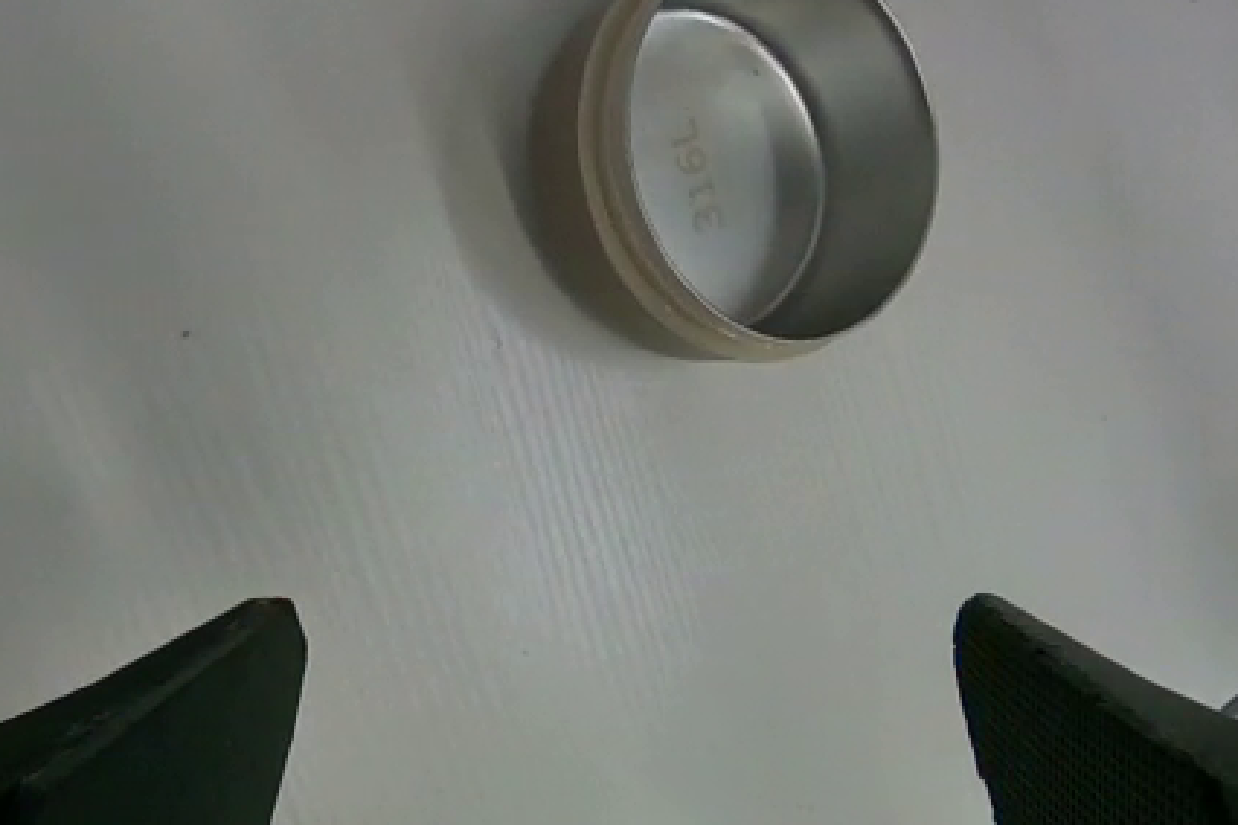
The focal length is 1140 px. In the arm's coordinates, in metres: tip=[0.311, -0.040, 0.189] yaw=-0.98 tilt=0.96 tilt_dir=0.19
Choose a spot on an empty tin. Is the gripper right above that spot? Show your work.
Empty tin: at (757, 143)
Where the gripper would land: (308, 548)
Error right in the image ≈ 0.141 m
Error up in the image ≈ 0.124 m
Image right, in the arm's axes = (cos(yaw), sin(yaw)) = (cos(-0.98), sin(-0.98)) = (0.557, -0.830)
Image up, in the arm's axes = (-sin(yaw), cos(yaw)) = (0.830, 0.557)
Move = error right × image right + error up × image up = 0.141 × (0.557, -0.830) + 0.124 × (0.830, 0.557) = (0.181, -0.048) m
Target = tip + move = (0.311, -0.040) + (0.181, -0.048) = (0.492, -0.088) m
Length of the move = √(0.181² + (-0.048)²) = 0.187 m
Lined up (within 0.02 m)? 0.187 ≥ 0.02, so no
